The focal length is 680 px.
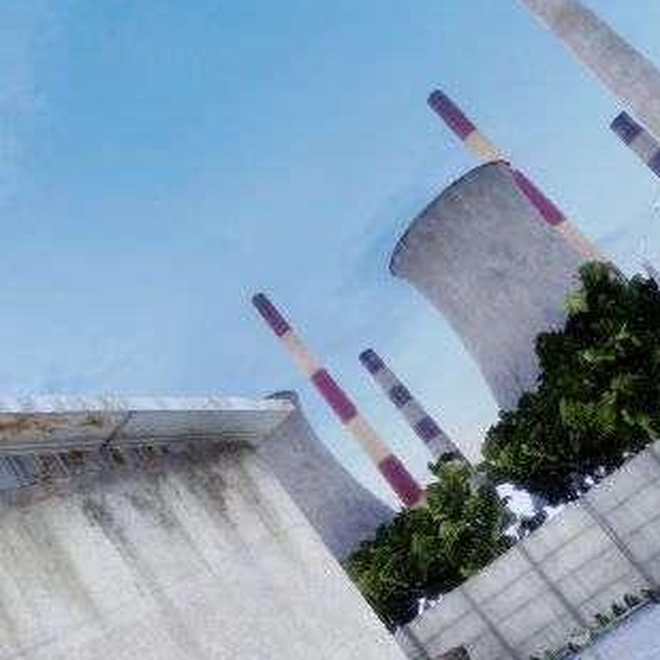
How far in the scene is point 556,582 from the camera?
22575mm

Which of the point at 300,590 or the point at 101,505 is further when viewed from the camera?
the point at 300,590

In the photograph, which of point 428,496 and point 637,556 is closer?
point 637,556

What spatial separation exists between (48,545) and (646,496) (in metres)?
20.8

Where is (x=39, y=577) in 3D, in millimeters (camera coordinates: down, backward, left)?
(1950, -5144, 2249)

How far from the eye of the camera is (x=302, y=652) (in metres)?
6.45

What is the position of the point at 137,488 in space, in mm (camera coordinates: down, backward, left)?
(1599, -6619, 1888)

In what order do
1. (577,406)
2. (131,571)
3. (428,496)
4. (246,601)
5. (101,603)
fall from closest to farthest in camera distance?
(101,603)
(131,571)
(246,601)
(577,406)
(428,496)

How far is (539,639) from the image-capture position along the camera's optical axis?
22.7m

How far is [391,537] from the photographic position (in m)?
27.7

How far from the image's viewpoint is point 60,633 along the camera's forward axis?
16.1 feet

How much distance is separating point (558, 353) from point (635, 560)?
1008cm

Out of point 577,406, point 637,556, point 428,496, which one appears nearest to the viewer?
point 637,556

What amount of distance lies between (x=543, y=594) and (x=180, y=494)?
1966 cm

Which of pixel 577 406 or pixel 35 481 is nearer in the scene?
pixel 35 481

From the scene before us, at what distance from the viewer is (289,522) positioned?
792 centimetres

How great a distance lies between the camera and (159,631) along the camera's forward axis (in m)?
5.51

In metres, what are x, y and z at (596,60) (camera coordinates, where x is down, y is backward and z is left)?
(-1.83, -5.00, -1.87)

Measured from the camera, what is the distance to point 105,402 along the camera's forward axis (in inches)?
247

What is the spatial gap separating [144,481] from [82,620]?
5.88 ft

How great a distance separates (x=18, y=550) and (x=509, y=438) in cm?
2456

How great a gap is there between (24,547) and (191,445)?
263 centimetres

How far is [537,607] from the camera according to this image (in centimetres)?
2281
